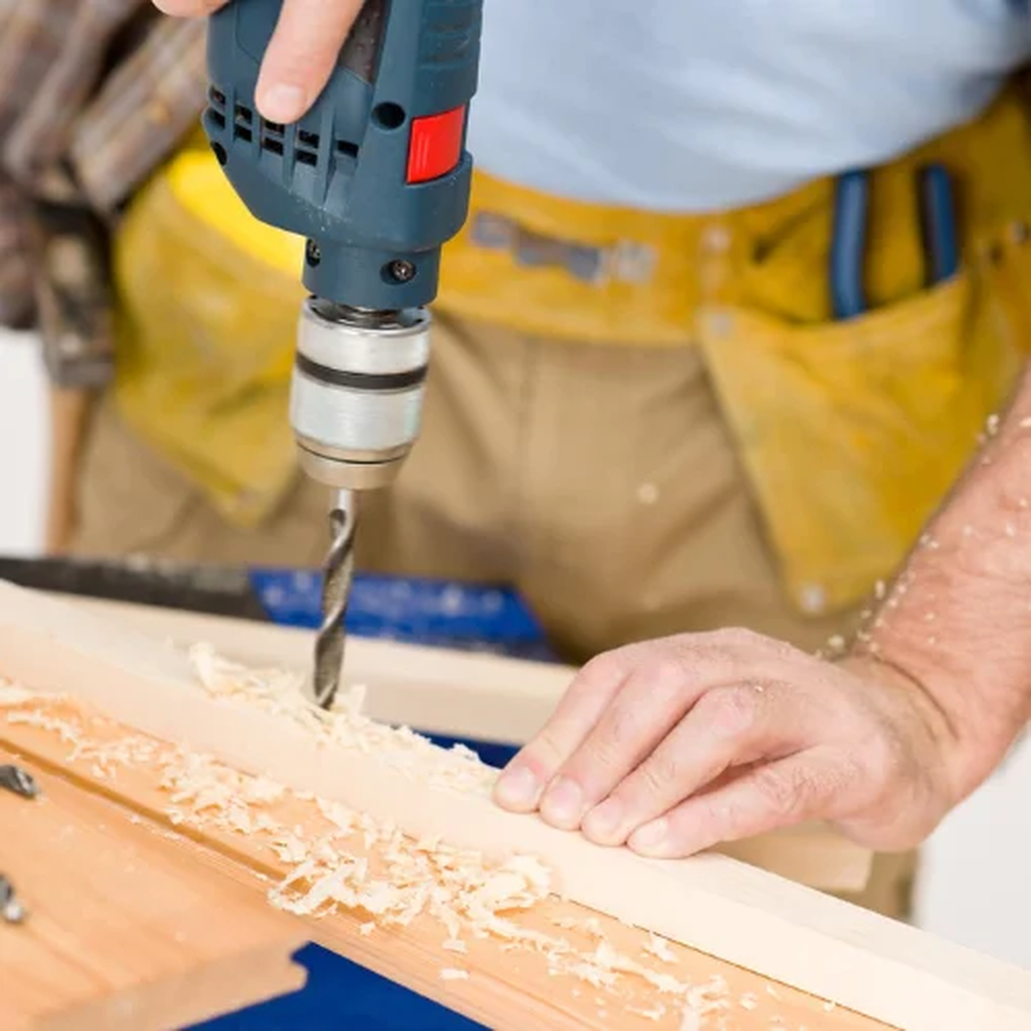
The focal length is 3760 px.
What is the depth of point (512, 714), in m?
1.52
